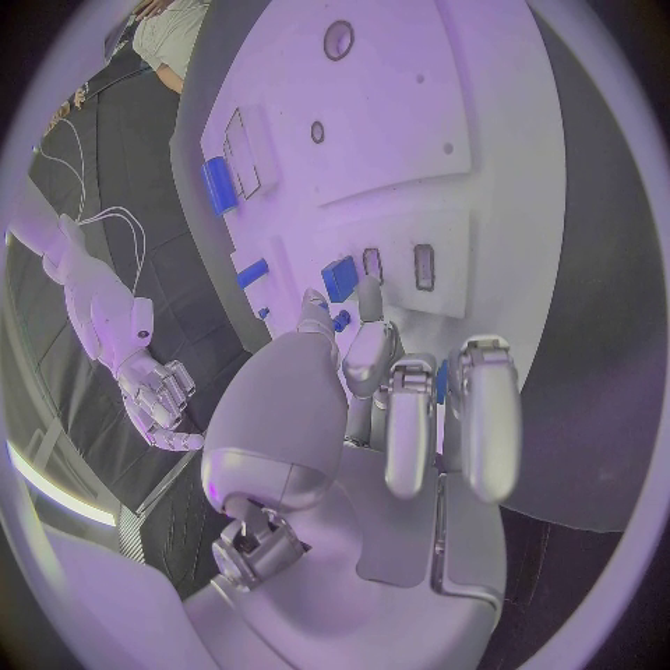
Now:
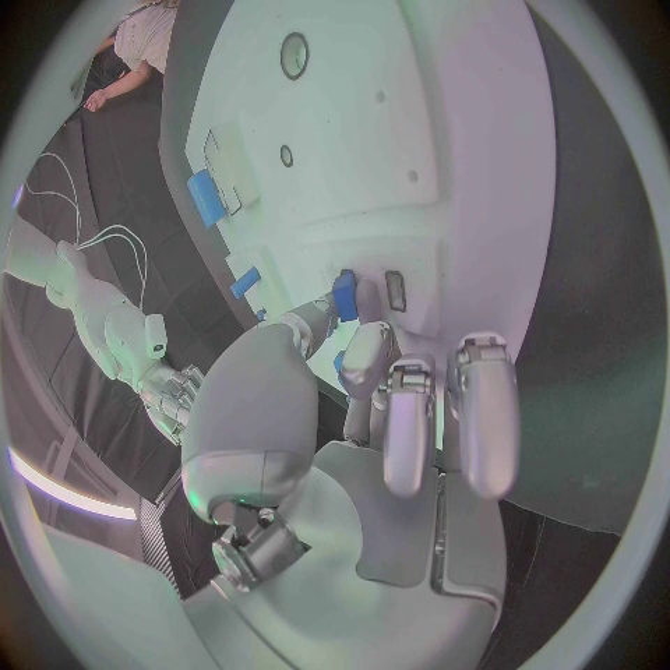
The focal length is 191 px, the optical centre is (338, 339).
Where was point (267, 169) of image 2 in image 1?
[292, 149]
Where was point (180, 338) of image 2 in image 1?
[173, 344]
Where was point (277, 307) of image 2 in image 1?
[282, 304]
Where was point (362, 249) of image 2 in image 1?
[390, 224]
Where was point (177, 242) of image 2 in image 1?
[178, 245]
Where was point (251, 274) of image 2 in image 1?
[258, 266]
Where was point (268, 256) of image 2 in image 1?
[280, 246]
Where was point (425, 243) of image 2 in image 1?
[457, 214]
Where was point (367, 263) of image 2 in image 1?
[395, 238]
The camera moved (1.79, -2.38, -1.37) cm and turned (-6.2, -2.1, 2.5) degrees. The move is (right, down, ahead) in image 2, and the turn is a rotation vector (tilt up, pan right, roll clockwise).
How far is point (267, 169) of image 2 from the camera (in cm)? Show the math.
Match in image 1: (292, 149)
Lens distortion: too large to triangulate
Estimated depth ≈ 11.9 cm
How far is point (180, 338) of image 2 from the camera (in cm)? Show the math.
Match in image 1: (173, 344)
Lens distortion: too large to triangulate
Estimated depth ≈ 82.1 cm
